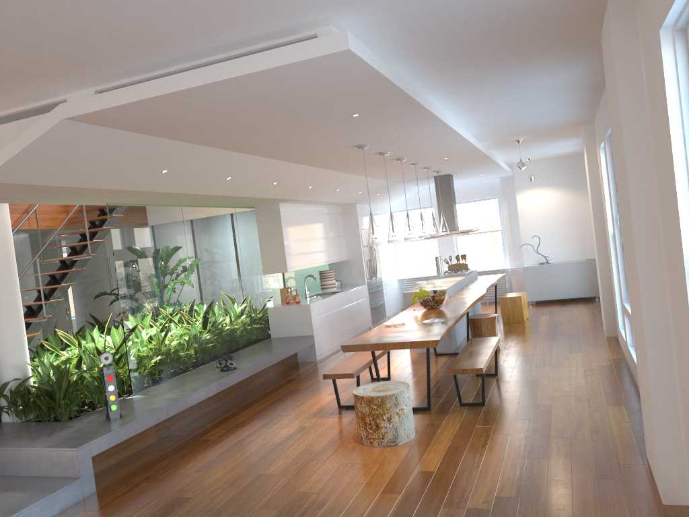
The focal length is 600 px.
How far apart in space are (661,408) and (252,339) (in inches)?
226

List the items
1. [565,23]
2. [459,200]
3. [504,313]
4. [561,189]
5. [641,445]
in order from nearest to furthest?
[565,23] < [641,445] < [504,313] < [561,189] < [459,200]

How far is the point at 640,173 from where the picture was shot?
314cm

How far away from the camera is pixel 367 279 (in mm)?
10736

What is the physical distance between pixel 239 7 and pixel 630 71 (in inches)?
79.6

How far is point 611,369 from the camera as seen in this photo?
237 inches

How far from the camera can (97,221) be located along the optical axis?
811 centimetres

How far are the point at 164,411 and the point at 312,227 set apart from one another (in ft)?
15.4

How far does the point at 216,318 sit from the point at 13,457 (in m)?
3.08

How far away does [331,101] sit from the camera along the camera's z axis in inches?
152

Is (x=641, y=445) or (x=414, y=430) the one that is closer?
(x=641, y=445)

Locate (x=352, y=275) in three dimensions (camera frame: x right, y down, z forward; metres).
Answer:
(0.14, 0.31, 10.75)

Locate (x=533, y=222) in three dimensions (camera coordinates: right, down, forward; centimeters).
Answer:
(366, -70, 1157)

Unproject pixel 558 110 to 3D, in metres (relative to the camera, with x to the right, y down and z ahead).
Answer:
(2.26, -1.55, 6.28)

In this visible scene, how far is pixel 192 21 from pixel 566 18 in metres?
2.06

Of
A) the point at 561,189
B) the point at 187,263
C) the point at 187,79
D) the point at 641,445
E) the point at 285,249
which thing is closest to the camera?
the point at 187,79

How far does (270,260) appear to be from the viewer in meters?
8.50

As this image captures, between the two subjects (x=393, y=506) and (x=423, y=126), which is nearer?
(x=393, y=506)

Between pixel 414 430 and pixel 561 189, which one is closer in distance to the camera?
pixel 414 430

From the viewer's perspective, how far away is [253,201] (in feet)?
25.1

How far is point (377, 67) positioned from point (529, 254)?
9074 mm

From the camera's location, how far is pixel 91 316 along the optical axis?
26.5 ft

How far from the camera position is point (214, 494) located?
13.4 feet
